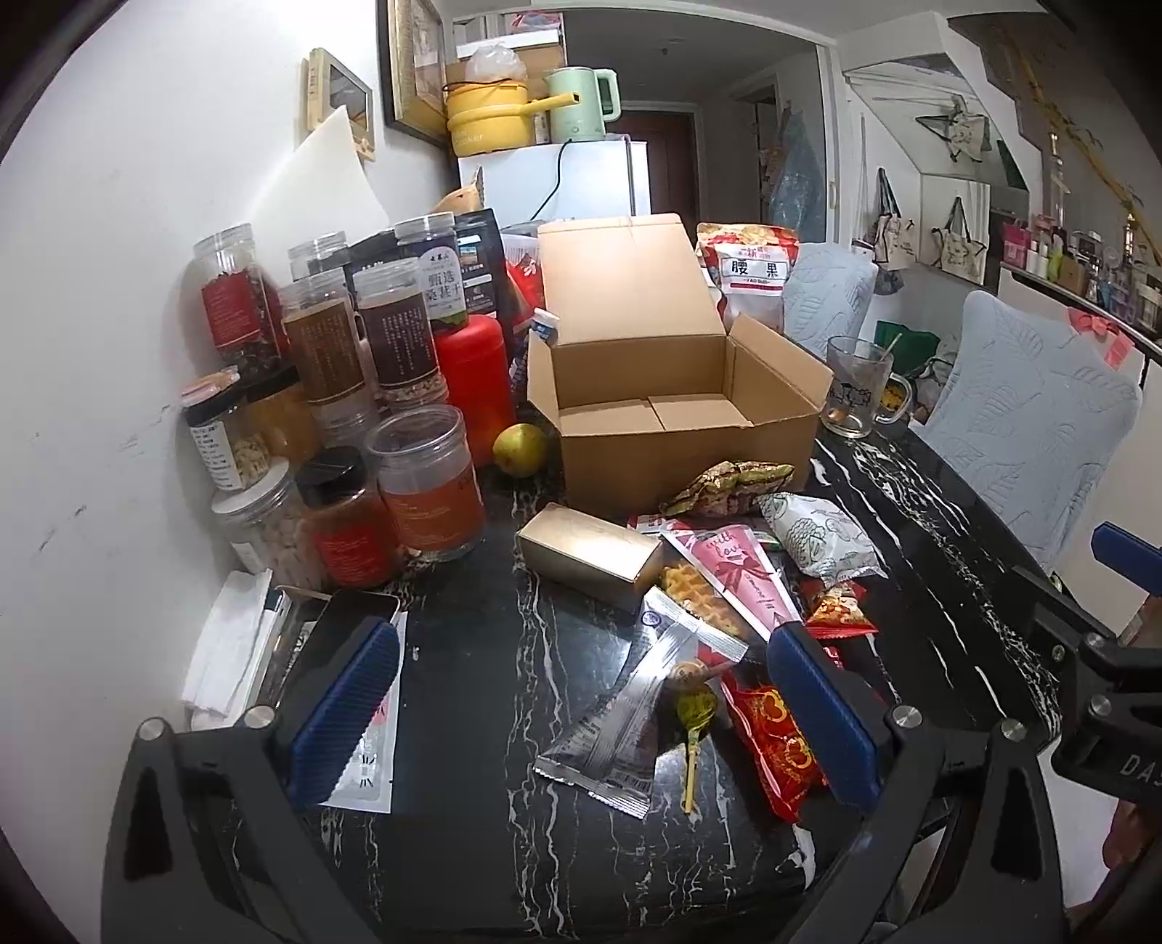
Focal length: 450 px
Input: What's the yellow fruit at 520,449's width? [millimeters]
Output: Approximately 56 mm.
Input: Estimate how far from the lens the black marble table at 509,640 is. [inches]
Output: Approximately 11.8 in.
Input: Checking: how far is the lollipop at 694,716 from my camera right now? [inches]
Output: Approximately 8.7 in.
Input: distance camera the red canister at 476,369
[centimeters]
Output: Approximately 42.1 cm.
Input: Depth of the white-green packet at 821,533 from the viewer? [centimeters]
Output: Approximately 28.8 cm.
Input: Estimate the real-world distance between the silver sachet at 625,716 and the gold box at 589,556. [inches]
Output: Approximately 5.0 in.
